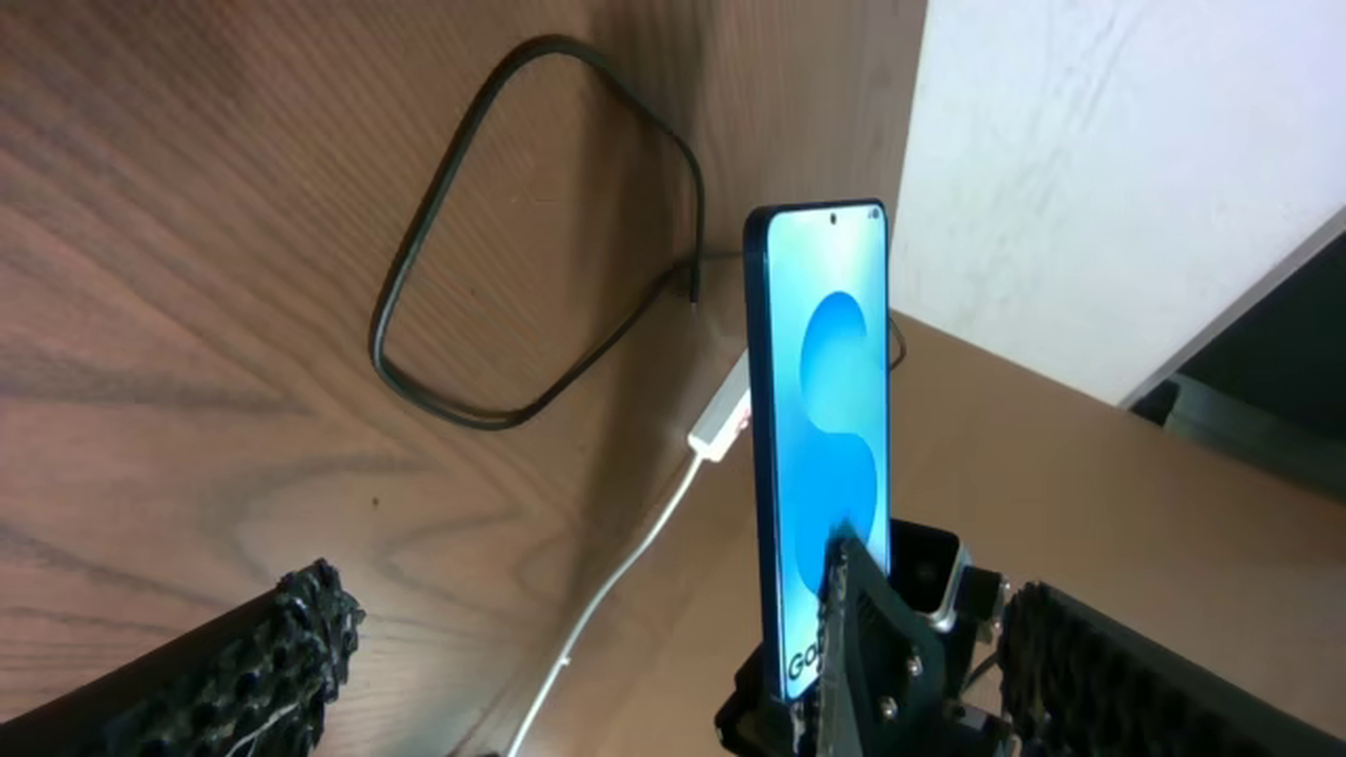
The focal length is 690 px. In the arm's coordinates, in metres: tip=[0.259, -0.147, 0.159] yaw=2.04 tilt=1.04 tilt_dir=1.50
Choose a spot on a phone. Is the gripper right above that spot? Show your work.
Phone: pixel (814, 244)
Where the gripper would land: (56, 189)
Gap right in the image: about 0.126 m
Gap up in the image: about -0.039 m
Image right, in the arm's axes = (cos(yaw), sin(yaw)) = (cos(2.04), sin(2.04)) = (-0.452, 0.892)
Image up, in the arm's axes = (-sin(yaw), cos(yaw)) = (-0.892, -0.452)
Move = gap right * image right + gap up * image up = 0.126 * (-0.452, 0.892) + (-0.039) * (-0.892, -0.452) = (-0.022, 0.130) m
Goal = tip + move = (0.259, -0.147) + (-0.022, 0.130) = (0.237, -0.017) m
Distance to move = sqrt((-0.022)^2 + 0.130^2) = 0.132 m
Lined up (within 0.02 m)? 0.132 >= 0.02, so no
